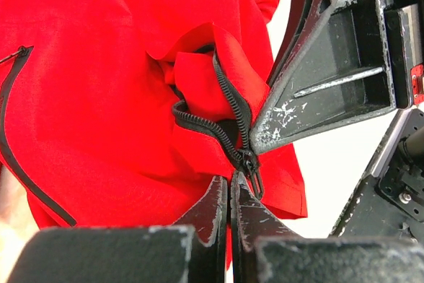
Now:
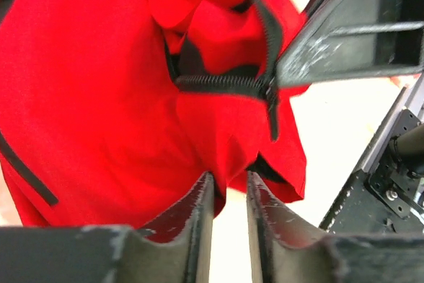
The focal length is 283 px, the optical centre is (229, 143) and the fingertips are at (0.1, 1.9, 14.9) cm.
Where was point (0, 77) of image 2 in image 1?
[18, 118]
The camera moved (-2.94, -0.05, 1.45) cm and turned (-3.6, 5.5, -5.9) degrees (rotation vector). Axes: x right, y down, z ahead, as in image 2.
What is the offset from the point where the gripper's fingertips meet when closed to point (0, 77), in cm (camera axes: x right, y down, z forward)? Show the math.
Match in image 1: (18, 118)
Lens distortion: small
Without the rotation = (18, 118) rotated by (3.6, -5.5, 5.9) degrees = (-25, 72)
Disparity in x = -25 - 0 = -25 px
Pixels from centre = -25 - 229 = -254 px
Depth = (focal length * move right - pixels from centre * move ahead) / disparity = (283 * (-2.94) - (-254) * 1.45) / (-25) = (-832.02 - (-368.3)) / (-25) = -463.72 / (-25) = 18.5 cm
Right of the camera ~ -15.2 cm
Down from the camera ~ -4.4 cm
Offset = (right, down, depth) - fingertips = (-15.2, -4.4, 18.5) - (0.1, 1.9, 14.9) = (-15.3, -6.3, 3.6) cm
Would the fingertips close on that exact spot? no
